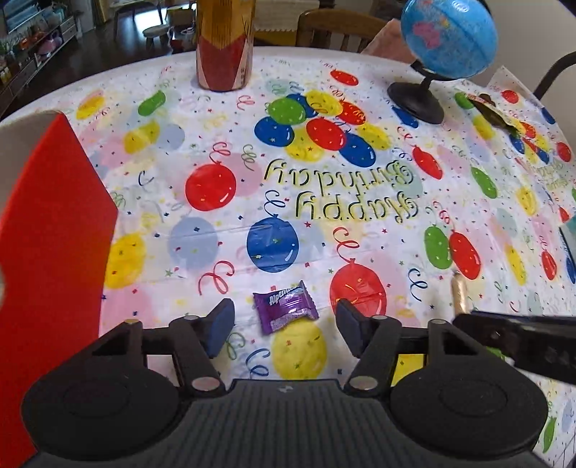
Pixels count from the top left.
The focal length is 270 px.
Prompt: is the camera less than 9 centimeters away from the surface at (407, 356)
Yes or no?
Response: no

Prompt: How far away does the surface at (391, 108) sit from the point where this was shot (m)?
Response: I'd say 0.315 meters.

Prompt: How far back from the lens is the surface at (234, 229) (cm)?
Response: Its depth is about 20.1 centimeters.

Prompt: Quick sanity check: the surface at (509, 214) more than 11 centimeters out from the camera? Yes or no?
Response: yes

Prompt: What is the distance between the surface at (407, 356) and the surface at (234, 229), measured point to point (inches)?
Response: 6.3 inches or so.

